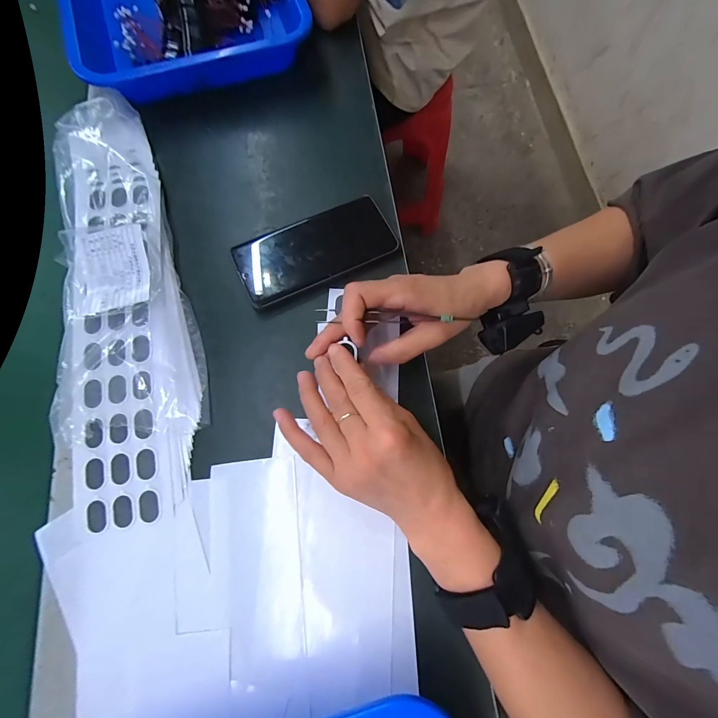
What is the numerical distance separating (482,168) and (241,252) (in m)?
1.234

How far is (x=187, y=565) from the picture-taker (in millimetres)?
270

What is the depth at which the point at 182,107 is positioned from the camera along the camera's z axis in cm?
39.6

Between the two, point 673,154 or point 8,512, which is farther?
point 673,154

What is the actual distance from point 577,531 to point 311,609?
0.679 feet

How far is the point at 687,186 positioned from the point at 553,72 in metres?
1.282

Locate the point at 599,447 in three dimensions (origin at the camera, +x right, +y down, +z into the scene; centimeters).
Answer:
(16.1, 5.9, 21.3)

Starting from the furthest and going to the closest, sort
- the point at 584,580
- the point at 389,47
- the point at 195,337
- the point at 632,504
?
the point at 389,47 → the point at 195,337 → the point at 584,580 → the point at 632,504

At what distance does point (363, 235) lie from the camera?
1.121 feet

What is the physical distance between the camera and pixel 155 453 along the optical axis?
0.288 metres

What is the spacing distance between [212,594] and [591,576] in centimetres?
27.6

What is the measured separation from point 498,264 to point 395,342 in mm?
127

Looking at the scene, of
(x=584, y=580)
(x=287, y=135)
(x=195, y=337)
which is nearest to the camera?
(x=584, y=580)

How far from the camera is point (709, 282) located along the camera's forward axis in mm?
197

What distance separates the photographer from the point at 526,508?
27.1cm

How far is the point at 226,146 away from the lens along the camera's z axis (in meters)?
0.383

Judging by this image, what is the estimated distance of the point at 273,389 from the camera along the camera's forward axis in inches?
12.35

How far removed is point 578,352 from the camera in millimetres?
259

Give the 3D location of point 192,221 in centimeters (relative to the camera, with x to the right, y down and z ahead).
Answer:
(-17.9, -14.7, 35.8)

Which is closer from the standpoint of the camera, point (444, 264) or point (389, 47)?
point (389, 47)

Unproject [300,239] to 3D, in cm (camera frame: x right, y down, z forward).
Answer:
(-5.9, -12.2, 33.7)

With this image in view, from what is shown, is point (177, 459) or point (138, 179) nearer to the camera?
point (177, 459)

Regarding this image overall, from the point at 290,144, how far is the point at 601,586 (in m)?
0.489
